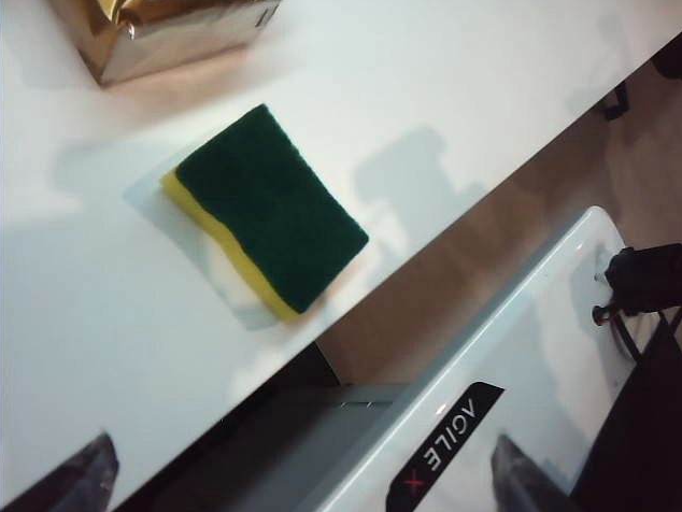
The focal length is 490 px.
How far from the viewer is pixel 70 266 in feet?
0.781

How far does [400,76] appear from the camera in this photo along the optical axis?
379mm

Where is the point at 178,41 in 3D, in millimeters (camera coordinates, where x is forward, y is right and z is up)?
(250, -82, 109)

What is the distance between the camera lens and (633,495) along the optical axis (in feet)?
1.429

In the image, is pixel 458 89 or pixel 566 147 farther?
pixel 566 147

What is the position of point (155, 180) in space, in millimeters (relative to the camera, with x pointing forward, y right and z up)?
(266, -100, 41)

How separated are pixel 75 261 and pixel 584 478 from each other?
42.9 cm

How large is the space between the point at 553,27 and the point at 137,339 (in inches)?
19.86

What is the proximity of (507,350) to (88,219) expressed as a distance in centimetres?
32.1

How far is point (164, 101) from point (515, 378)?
33.1 centimetres

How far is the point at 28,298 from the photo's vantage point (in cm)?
22.7

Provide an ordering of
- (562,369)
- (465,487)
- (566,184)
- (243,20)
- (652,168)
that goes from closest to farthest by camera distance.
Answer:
1. (243,20)
2. (465,487)
3. (562,369)
4. (566,184)
5. (652,168)

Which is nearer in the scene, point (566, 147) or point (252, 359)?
point (252, 359)

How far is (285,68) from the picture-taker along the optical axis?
12.70 inches

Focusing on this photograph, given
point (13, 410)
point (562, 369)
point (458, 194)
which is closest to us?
point (13, 410)

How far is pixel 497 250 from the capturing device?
5.017ft

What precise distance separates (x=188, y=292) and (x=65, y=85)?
0.121 metres

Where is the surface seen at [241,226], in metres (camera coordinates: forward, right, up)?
(0.258, -0.052, 0.016)

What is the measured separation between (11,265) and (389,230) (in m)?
0.224

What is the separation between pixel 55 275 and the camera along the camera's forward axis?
0.234 meters

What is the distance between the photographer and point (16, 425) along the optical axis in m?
0.217

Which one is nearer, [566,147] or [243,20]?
[243,20]

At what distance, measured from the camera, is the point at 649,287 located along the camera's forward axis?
1.518ft
